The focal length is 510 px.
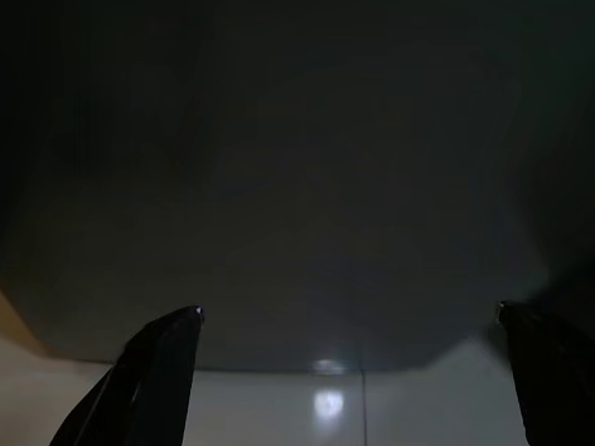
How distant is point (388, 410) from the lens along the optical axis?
0.788 meters

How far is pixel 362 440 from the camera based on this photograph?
76.6cm

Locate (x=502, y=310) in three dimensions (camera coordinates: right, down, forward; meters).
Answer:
(0.047, 0.020, 0.117)

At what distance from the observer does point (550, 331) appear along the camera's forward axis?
9.3cm

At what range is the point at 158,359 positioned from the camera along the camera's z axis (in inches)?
3.51

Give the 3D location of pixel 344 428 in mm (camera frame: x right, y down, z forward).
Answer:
(72, 315, 774)

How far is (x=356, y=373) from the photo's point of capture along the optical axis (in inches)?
31.49

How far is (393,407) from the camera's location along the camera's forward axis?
31.10 inches

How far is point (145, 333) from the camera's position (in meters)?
0.097

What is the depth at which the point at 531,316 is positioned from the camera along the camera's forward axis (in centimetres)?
10.1

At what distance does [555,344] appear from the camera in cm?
8.9
